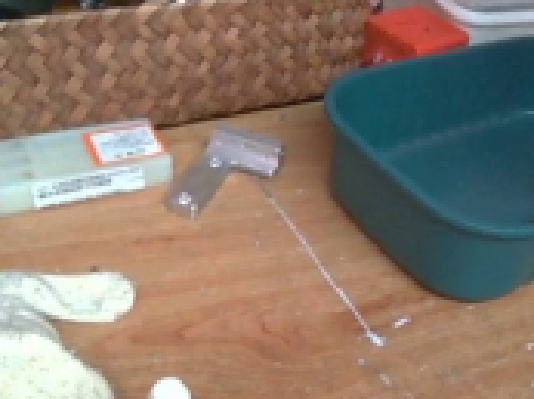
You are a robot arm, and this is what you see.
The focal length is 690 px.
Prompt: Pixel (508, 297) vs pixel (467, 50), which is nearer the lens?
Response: pixel (508, 297)

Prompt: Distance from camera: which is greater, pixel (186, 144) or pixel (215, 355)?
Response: pixel (186, 144)

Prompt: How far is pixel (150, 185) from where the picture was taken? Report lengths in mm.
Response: 428 millimeters

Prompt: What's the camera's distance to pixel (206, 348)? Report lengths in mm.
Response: 335 millimeters

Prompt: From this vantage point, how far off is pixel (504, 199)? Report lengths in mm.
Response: 434 millimeters

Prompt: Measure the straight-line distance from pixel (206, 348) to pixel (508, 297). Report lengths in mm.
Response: 166 millimeters

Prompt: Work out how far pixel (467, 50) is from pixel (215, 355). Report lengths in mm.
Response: 270 millimeters

